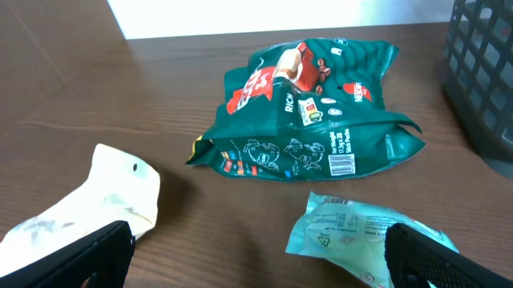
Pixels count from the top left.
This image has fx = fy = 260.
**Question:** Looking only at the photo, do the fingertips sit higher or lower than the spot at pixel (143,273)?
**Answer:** Higher

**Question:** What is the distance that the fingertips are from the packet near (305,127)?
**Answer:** Approx. 15.1 cm

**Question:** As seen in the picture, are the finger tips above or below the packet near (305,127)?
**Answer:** Below

